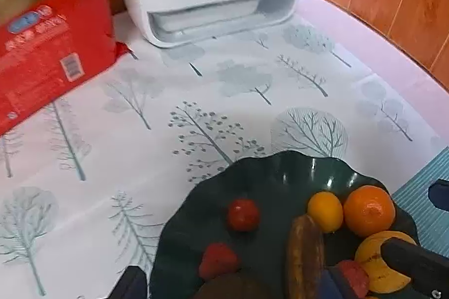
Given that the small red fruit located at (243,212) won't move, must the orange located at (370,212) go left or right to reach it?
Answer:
left
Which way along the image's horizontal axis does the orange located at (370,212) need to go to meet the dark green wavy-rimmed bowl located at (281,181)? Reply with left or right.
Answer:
left
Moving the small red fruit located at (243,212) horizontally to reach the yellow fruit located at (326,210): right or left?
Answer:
right
